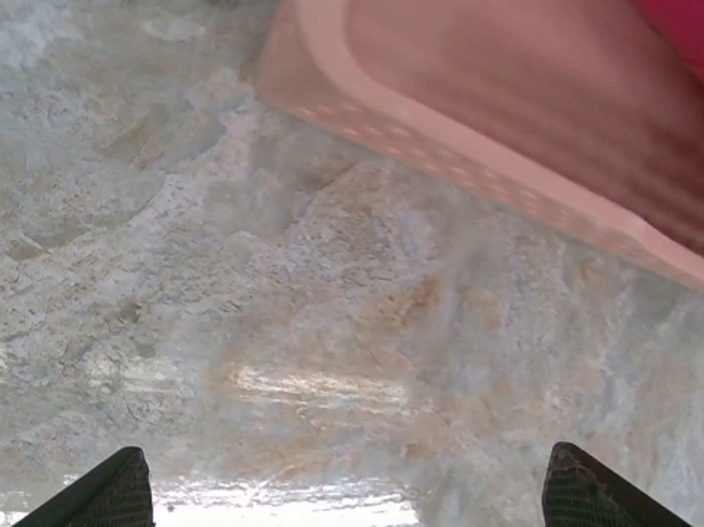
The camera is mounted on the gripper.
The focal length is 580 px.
Question: Along the viewing direction, how far away is point (x=492, y=255)? Answer in cm. Digits only.
Answer: 22.6

Question: Do you think point (x=327, y=501) or point (x=81, y=501) is closer to the camera?
Answer: point (x=81, y=501)

Question: Tell me how far into the scene point (x=651, y=131) sits, measured from the camera. Answer in cm. Digits only.
Answer: 24.1

Question: What's the 3D distance point (x=327, y=501) to point (x=492, y=361)? Answer in cm. Digits only.
Answer: 8.5

